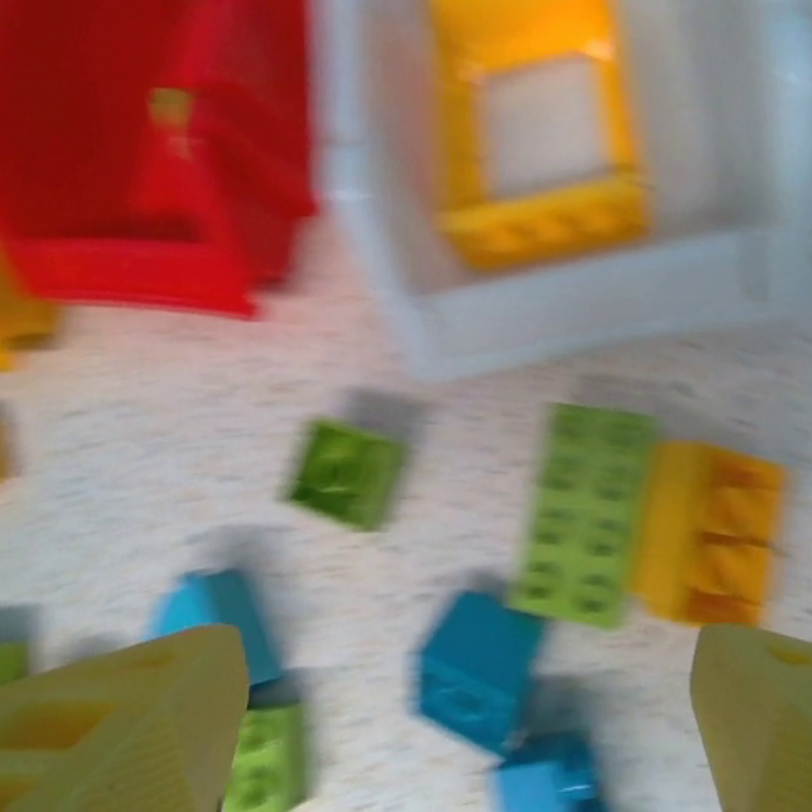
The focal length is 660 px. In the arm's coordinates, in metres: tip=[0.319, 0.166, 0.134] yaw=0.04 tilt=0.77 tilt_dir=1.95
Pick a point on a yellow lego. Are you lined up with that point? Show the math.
Yellow lego: pixel (540, 127)
Where the gripper would land if lowered vertically: (580, 622)
Error right in the picture ≈ -0.008 m
Error up in the picture ≈ 0.177 m
Picture right, in the arm's axes = (cos(yaw), sin(yaw)) = (cos(0.04), sin(0.04)) = (0.999, 0.040)
Picture up, in the arm's axes = (-sin(yaw), cos(yaw)) = (-0.040, 0.999)
Move = error right · picture right + error up · picture up = -0.008 · (0.999, 0.040) + 0.177 · (-0.040, 0.999) = (-0.015, 0.177) m
Target = tip + move = (0.319, 0.166) + (-0.015, 0.177) = (0.304, 0.343) m
Distance to move = √((-0.015)² + 0.177²) = 0.178 m
Lined up (within 0.02 m)? 0.178 ≥ 0.02, so no
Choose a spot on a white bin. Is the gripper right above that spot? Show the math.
White bin: pixel (591, 313)
Where the gripper would land if lowered vertically: (580, 622)
Error right in the picture ≈ 0.010 m
Error up in the picture ≈ 0.086 m
Picture right, in the arm's axes = (cos(yaw), sin(yaw)) = (cos(0.04), sin(0.04)) = (0.999, 0.040)
Picture up, in the arm's axes = (-sin(yaw), cos(yaw)) = (-0.040, 0.999)
Move = error right · picture right + error up · picture up = 0.010 · (0.999, 0.040) + 0.086 · (-0.040, 0.999) = (0.007, 0.086) m
Target = tip + move = (0.319, 0.166) + (0.007, 0.086) = (0.326, 0.252) m
Distance to move = √(0.007² + 0.086²) = 0.086 m
Lined up (within 0.02 m)? 0.086 ≥ 0.02, so no
